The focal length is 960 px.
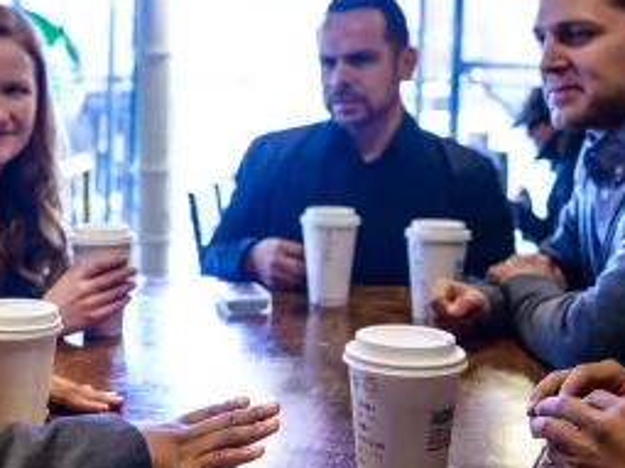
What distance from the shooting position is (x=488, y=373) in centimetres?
173

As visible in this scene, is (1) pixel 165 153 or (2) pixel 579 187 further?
(1) pixel 165 153

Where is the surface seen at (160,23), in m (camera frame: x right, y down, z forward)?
(-0.80, -1.11, 4.94)

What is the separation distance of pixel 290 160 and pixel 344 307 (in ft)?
3.10

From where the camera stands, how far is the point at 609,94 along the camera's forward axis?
2.07 metres

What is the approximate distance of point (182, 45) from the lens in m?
5.12

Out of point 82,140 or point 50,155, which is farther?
point 82,140

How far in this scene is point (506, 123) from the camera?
5.95 m

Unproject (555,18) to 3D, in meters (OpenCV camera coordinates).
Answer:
(0.51, -0.46, 2.10)

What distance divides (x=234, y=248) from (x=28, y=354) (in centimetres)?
143

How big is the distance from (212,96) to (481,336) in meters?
4.48

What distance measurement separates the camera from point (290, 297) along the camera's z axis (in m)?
2.30

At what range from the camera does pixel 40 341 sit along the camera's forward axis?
1.18 metres

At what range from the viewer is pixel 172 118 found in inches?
201

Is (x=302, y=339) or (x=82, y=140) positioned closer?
(x=302, y=339)

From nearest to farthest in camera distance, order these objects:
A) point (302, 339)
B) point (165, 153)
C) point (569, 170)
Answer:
point (302, 339) → point (569, 170) → point (165, 153)

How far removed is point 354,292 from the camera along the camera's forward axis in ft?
8.06

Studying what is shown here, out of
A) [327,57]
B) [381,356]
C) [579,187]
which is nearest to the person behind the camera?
[381,356]

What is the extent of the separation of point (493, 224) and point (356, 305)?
2.88 feet

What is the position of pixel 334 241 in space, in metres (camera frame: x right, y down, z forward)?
(0.04, 0.01, 2.13)

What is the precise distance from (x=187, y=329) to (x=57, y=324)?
2.57ft

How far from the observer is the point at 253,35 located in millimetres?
6266

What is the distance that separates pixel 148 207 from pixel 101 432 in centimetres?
420
